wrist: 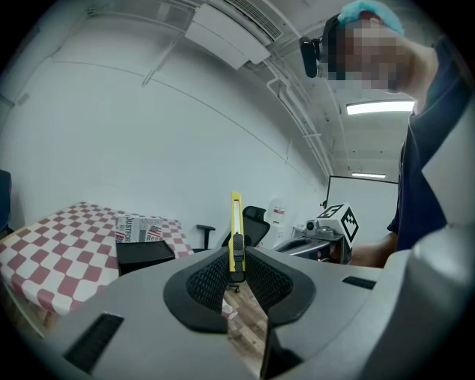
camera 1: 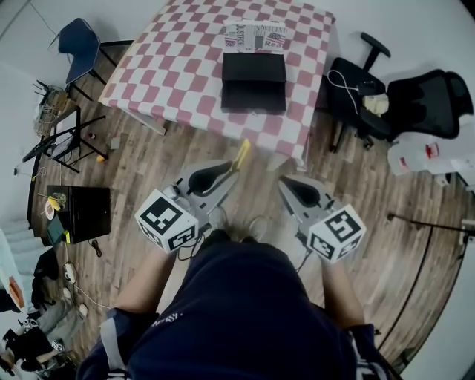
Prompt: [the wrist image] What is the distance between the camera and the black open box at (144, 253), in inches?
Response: Roughly 14.2 inches

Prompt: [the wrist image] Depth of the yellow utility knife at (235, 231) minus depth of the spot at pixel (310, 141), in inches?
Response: Roughly -78.5 inches

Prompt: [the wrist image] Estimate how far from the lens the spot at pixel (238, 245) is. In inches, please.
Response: Roughly 4.3 inches

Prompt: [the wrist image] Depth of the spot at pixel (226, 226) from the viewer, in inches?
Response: Roughly 58.8 inches

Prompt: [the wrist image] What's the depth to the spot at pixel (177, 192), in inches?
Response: Roughly 43.3 inches

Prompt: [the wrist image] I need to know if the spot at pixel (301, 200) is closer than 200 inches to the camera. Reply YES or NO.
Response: YES

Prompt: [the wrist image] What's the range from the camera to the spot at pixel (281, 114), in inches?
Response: Roughly 79.2 inches

